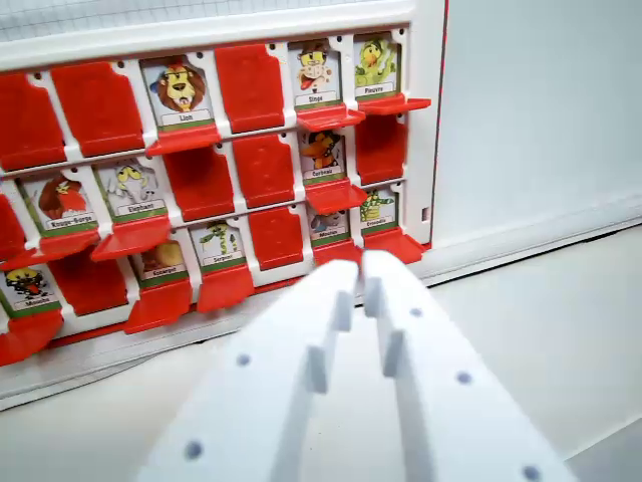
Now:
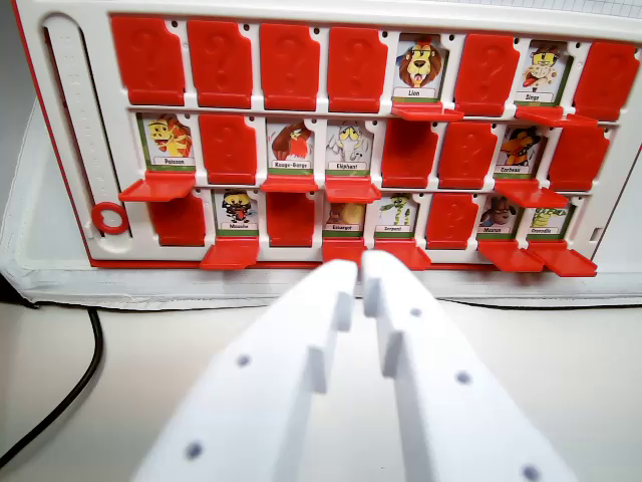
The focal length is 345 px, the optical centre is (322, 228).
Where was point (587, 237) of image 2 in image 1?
[418, 219]
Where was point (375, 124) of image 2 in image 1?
[150, 158]
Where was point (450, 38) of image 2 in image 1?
[199, 56]
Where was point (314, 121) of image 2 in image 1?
[74, 170]
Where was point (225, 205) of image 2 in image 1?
[10, 283]
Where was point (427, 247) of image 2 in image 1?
[262, 269]
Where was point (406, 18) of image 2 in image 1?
[134, 43]
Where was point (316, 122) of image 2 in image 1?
[77, 170]
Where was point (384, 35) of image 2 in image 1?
[120, 66]
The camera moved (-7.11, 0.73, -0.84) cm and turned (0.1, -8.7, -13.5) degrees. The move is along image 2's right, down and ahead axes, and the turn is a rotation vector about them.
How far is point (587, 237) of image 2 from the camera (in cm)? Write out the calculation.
Same point in image 1: (418, 219)
Lens distortion: small
With the camera's turn undone = (418, 219) rotated by (-0.1, 8.7, 13.5) degrees = (476, 249)
Parallax in x = 476 − 587 = -111 px
Pixels from centre = 476 − 322 = 154 px
Depth = (focal length × move right − pixels from centre × move ahead) ÷ parallax = (345 × (-7.11) − 154 × (-0.84)) ÷ (-111) = (-2452.95 − (-129.36)) ÷ (-111) = -2323.59 ÷ (-111) = 20.9 cm
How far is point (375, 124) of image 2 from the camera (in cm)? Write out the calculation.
Same point in image 1: (150, 158)
Lens distortion: small
With the camera's turn undone = (150, 158) rotated by (-0.1, 8.7, 13.5) degrees = (230, 132)
Parallax in x = 230 − 375 = -145 px
Pixels from centre = 230 − 322 = -92 px
Depth = (focal length × move right − pixels from centre × move ahead) ÷ parallax = (345 × (-7.11) − (-92) × (-0.84)) ÷ (-145) = (-2452.95 − 77.28) ÷ (-145) = -2530.23 ÷ (-145) = 17.4 cm
